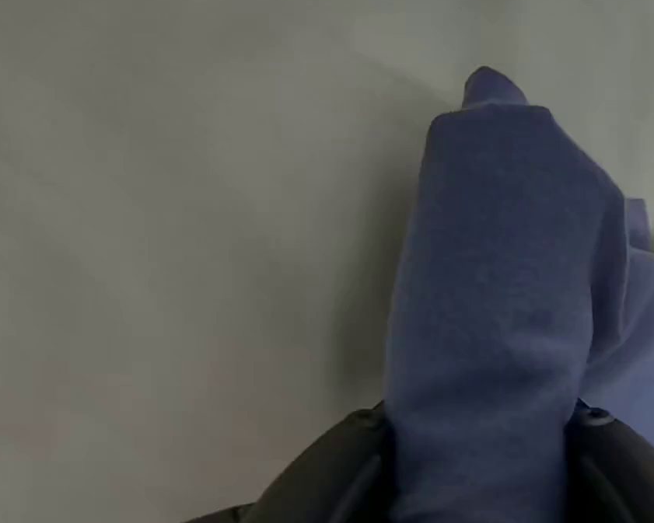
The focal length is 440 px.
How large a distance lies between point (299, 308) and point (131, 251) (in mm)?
50

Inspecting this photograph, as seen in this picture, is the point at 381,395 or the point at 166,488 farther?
the point at 381,395

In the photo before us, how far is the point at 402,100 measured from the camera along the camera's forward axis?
0.14 metres

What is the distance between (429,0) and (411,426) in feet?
0.50

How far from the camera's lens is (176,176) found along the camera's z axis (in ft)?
0.40

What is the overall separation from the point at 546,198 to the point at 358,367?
0.08m

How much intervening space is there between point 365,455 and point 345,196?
0.259 ft

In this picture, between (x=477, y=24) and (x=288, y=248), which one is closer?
(x=288, y=248)

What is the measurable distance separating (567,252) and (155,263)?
104 millimetres

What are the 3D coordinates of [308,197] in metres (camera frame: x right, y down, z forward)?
(-0.006, -0.019, 0.134)

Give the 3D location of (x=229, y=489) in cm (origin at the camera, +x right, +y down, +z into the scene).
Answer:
(-3.3, 6.7, 12.3)

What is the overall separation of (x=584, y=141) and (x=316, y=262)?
143 millimetres

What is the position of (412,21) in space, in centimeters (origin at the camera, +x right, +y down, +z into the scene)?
(2.7, -8.9, 14.7)

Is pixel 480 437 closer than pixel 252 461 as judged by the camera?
Yes

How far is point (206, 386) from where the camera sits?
0.403 ft

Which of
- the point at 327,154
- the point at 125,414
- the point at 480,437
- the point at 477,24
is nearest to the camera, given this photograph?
the point at 480,437

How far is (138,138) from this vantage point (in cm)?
11.7

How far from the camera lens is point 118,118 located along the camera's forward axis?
4.51 inches

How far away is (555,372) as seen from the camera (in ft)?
0.25

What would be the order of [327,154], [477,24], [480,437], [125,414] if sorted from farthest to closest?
[477,24] > [327,154] > [125,414] > [480,437]

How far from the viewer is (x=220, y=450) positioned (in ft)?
0.40

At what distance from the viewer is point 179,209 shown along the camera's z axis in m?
0.12

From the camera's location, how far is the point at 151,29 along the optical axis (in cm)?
11.6
